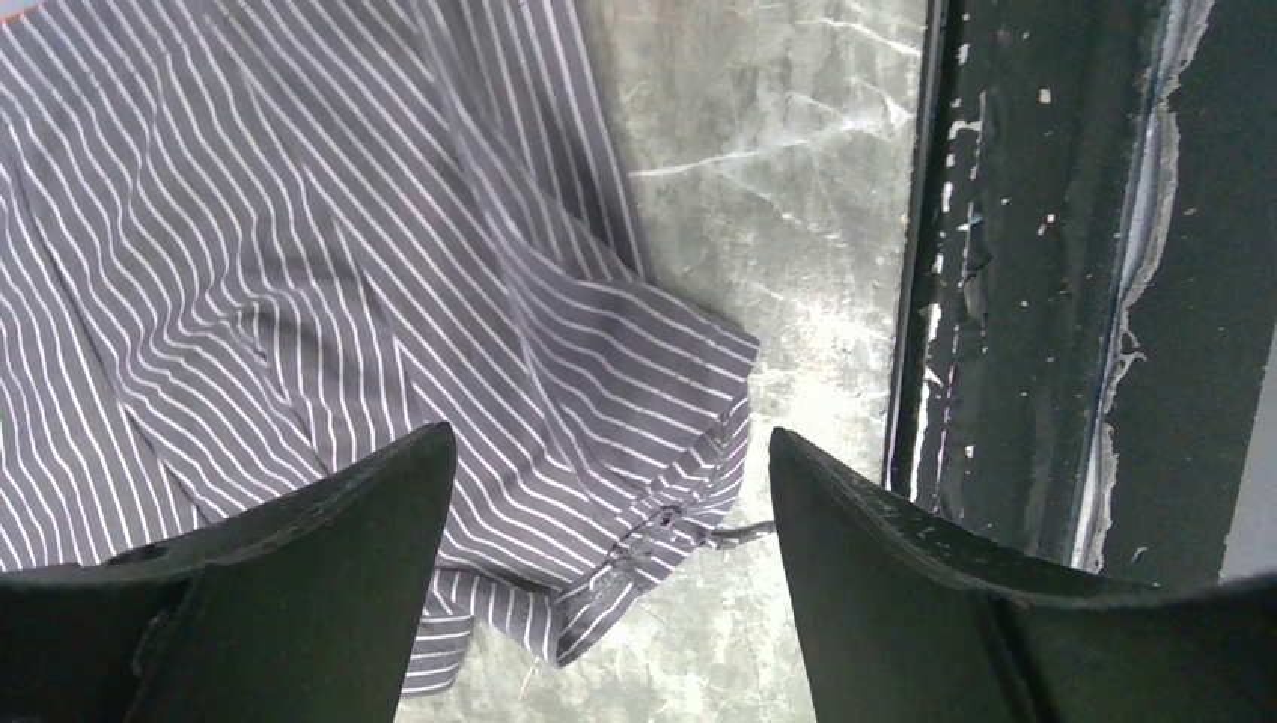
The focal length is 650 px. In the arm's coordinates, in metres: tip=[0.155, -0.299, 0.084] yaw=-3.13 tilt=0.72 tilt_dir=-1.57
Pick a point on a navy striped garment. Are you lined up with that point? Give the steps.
Navy striped garment: at (326, 262)
Going straight down, the gripper lands at: (618, 379)
Error right in the image ≈ -0.096 m
Error up in the image ≈ 0.038 m
Image right, in the arm's axes = (cos(yaw), sin(yaw)) = (cos(-3.13), sin(-3.13)) = (-1.000, -0.012)
Image up, in the arm's axes = (-sin(yaw), cos(yaw)) = (0.012, -1.000)
Move = error right × image right + error up × image up = -0.096 × (-1.000, -0.012) + 0.038 × (0.012, -1.000) = (0.096, -0.037) m
Target = tip + move = (0.155, -0.299) + (0.096, -0.037) = (0.251, -0.336) m
Distance to move = √(0.096² + (-0.037)²) = 0.103 m
Lined up (within 0.02 m)? 0.103 ≥ 0.02, so no
